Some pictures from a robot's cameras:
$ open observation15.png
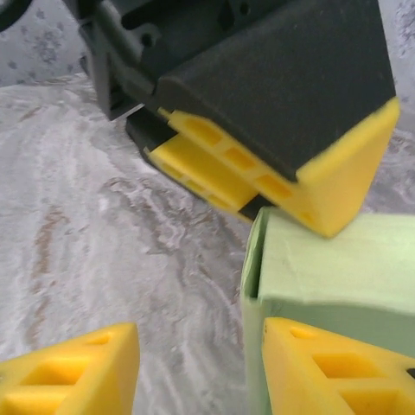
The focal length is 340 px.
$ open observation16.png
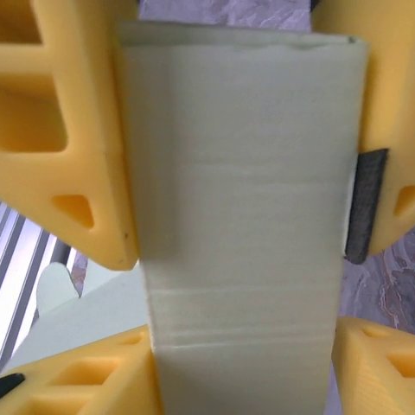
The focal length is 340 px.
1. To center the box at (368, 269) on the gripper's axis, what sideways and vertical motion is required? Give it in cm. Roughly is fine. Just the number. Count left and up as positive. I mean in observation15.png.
[-5, 2]
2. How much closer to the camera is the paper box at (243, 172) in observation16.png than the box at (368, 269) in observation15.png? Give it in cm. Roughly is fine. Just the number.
4
